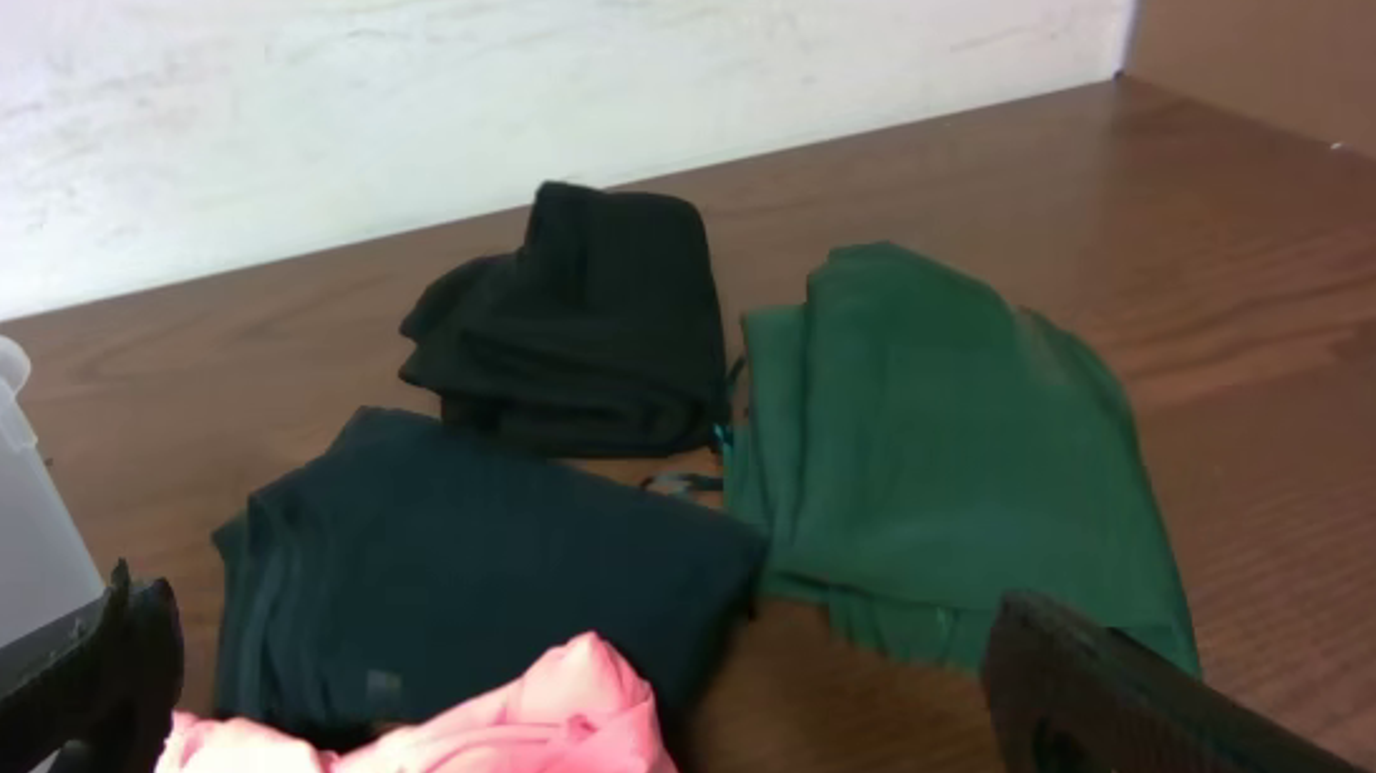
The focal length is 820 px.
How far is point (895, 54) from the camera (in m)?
0.62
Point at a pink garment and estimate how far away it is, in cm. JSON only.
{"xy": [545, 744], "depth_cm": 20.6}
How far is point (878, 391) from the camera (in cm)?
28.0
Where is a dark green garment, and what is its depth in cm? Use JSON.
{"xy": [936, 477], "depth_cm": 26.2}
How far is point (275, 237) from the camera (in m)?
0.61
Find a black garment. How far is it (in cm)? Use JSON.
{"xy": [568, 356], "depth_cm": 34.3}
